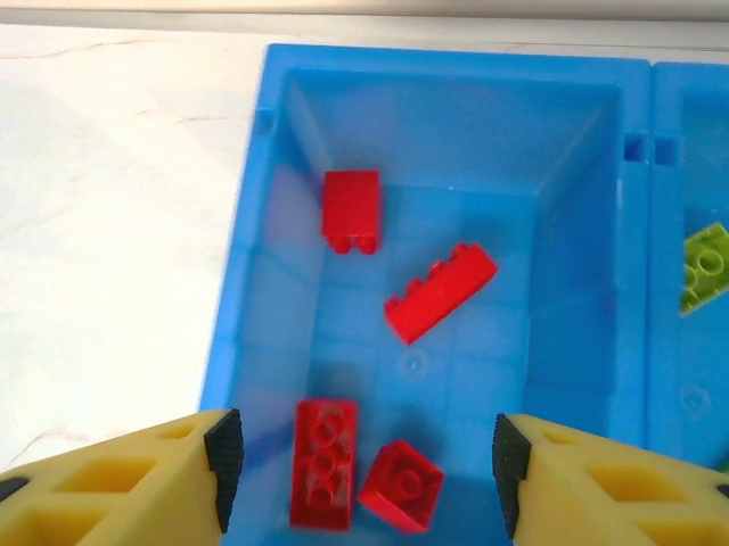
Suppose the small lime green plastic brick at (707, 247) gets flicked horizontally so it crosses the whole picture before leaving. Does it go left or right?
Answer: Left
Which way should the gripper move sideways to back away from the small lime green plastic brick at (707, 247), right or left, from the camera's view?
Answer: Left
